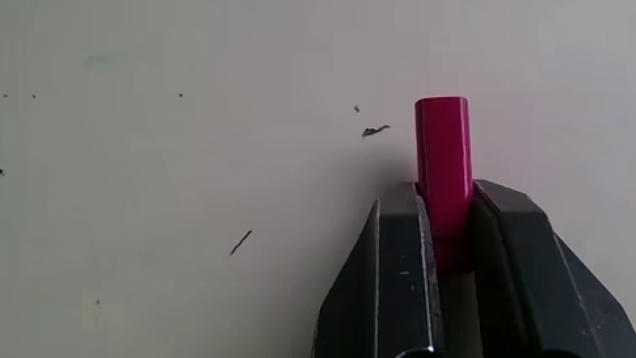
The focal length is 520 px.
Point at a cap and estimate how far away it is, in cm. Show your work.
Pixel: (445, 160)
Endpoints: (439, 98), (452, 272)
Apparent size = √((452 - 439)² + (272 - 98)²) = 174 px
True size ≈ 3.3 cm
Distance from the camera = focal length · true size / apparent size = 520 · 3.3 / 174 = 9.9 cm
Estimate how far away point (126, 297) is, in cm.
9.7
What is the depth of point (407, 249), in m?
0.071
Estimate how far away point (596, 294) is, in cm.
6.8
